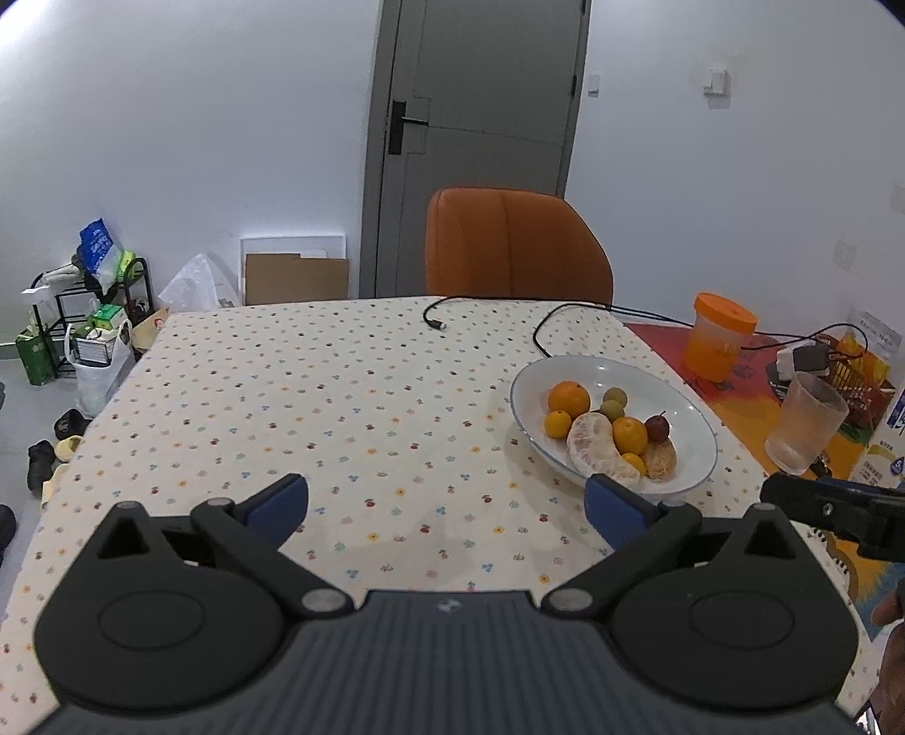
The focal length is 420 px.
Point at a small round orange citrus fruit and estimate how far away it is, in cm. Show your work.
Location: (567, 396)
Edge pixels: (549, 391), (590, 406)
Apparent span = √((590 − 549)² + (406 − 391)²) = 44 px
True span ≈ 4.1 cm
Distance from the camera = focal length × true span / apparent span = 420 × 4.1 / 44 = 39.1 cm
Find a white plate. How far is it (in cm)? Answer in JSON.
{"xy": [693, 437], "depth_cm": 35.8}
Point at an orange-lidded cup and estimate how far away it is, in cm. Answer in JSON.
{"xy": [724, 323], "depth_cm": 47.2}
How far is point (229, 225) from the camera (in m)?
1.49
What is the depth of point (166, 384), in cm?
37.7
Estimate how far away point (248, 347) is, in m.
0.46
